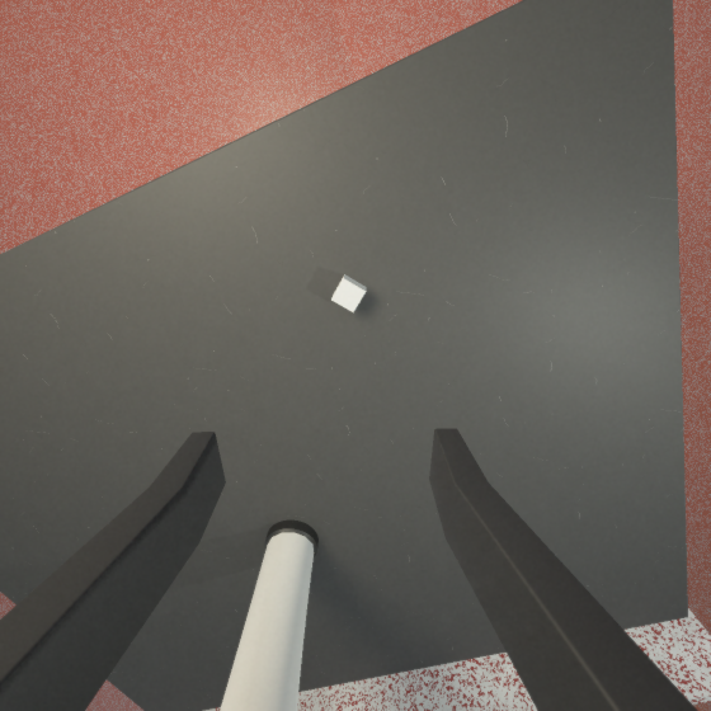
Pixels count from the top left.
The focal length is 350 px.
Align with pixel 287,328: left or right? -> Left
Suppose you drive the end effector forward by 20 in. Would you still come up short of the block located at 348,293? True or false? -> False
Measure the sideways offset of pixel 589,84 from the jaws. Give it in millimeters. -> 247 mm right
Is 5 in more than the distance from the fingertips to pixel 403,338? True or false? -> False
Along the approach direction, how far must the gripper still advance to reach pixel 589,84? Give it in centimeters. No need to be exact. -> ~32 cm
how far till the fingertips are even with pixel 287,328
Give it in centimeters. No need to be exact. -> ~33 cm
